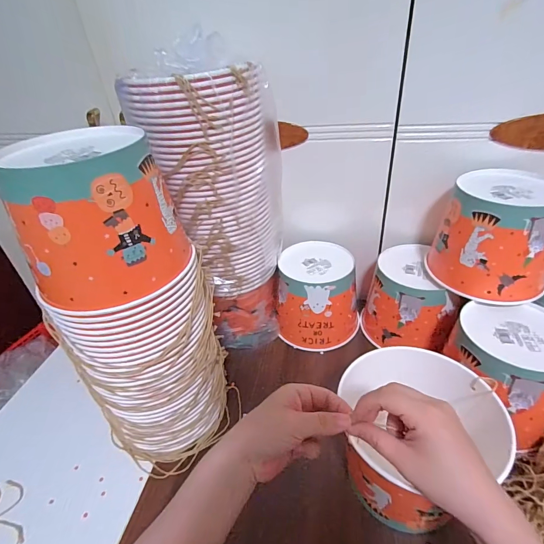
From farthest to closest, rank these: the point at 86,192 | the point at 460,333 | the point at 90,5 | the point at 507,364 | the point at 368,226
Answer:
the point at 368,226, the point at 90,5, the point at 460,333, the point at 507,364, the point at 86,192

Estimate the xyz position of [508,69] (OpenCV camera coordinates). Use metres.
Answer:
(0.486, -0.414, 0.697)

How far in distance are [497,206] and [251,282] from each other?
34.3 cm

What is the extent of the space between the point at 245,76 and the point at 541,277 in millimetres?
467

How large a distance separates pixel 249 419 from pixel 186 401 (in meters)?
0.154

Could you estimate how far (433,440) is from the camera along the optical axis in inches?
9.98

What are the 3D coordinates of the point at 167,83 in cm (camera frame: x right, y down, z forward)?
(-10.9, -19.6, 35.4)

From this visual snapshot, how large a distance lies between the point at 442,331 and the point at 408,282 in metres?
0.095

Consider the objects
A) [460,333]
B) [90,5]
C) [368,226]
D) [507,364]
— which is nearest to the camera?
[507,364]

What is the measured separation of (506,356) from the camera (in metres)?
0.403

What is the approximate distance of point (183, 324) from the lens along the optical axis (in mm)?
377

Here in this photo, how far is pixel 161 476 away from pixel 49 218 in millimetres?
355

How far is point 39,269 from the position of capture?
0.307m

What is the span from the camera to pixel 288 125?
1.739 ft

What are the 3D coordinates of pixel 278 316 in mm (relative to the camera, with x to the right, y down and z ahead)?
(12, 80, 616)

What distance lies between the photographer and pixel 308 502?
0.406 meters

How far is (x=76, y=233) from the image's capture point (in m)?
0.288

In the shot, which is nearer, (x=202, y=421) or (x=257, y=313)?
(x=202, y=421)

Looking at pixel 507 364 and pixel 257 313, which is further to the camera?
pixel 257 313

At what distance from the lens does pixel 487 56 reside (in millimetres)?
710

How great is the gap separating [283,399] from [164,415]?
18.7cm

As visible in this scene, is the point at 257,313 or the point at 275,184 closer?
the point at 275,184

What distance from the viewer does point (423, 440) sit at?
25.6 cm
